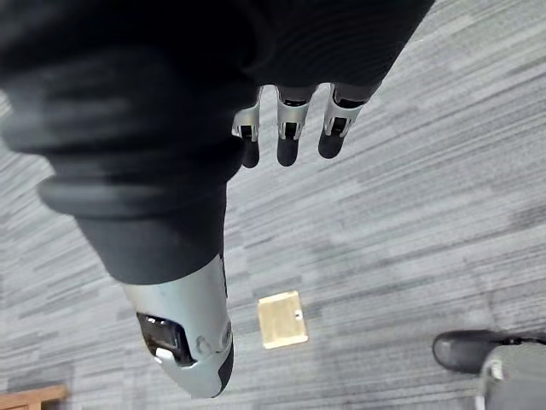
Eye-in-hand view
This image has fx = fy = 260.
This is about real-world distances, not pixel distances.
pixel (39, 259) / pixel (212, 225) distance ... 158.1 cm
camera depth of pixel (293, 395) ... 56.4 cm
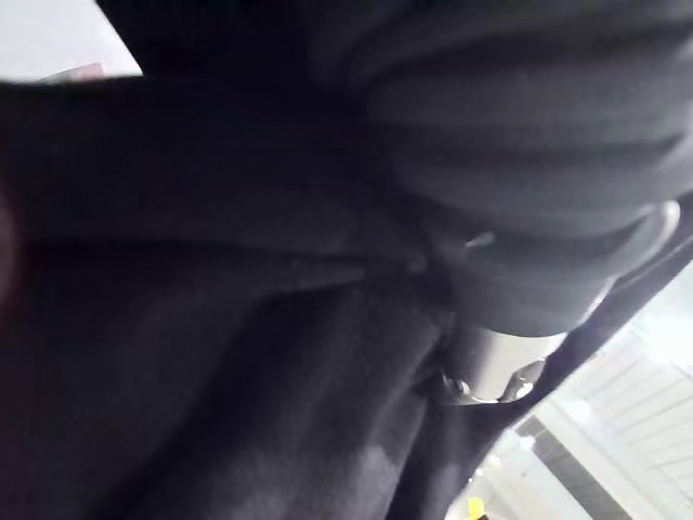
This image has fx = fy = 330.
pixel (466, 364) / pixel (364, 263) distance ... 4.5 cm
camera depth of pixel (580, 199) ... 6.1 cm
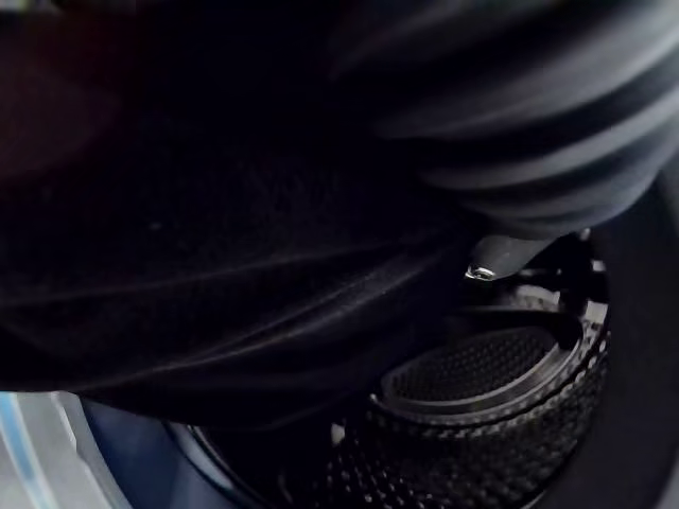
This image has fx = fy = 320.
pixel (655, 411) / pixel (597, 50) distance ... 8.3 cm
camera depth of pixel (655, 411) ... 7.8 cm
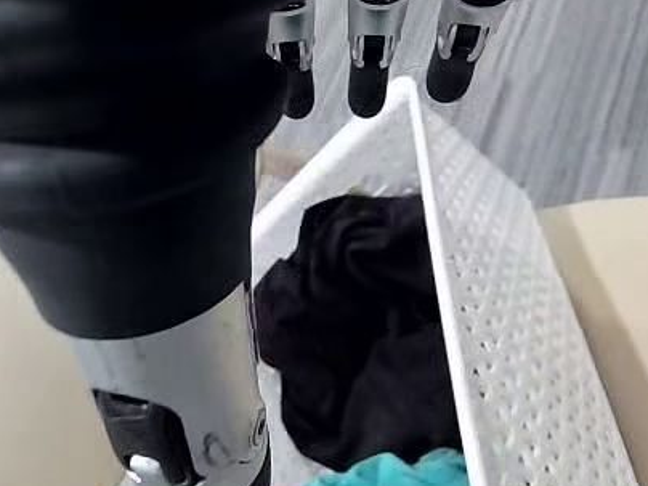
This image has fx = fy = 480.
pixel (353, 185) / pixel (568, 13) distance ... 96.2 cm
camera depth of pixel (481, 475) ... 15.0 cm
